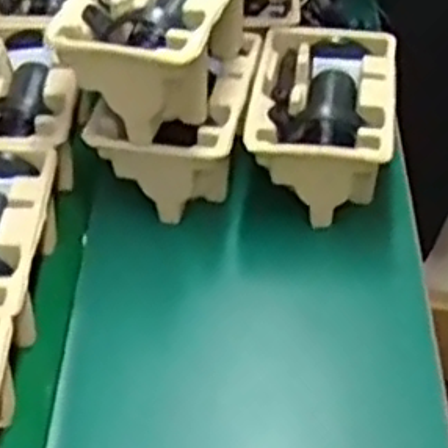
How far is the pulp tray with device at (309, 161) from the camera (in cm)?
94.9
